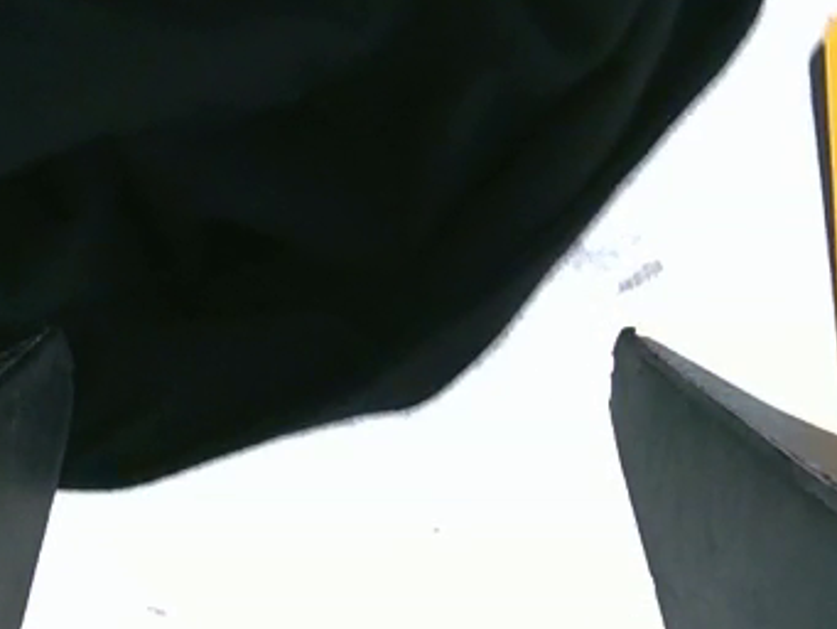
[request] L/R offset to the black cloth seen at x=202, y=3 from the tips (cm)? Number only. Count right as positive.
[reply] -1.7
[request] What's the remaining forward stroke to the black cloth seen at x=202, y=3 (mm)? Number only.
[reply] 23
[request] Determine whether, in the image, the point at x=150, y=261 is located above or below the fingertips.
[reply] above
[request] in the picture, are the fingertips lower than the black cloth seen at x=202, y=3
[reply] yes
